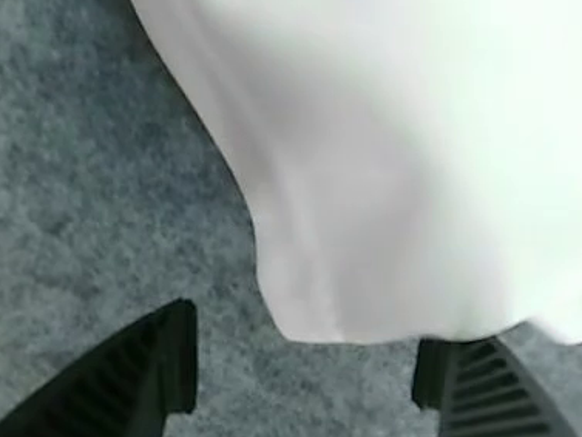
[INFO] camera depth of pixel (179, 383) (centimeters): 11.7
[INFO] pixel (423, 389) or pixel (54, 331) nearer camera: pixel (423, 389)
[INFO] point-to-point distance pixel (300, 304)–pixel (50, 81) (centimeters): 6.6
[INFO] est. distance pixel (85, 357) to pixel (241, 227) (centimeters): 4.5
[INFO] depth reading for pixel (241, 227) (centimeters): 14.3
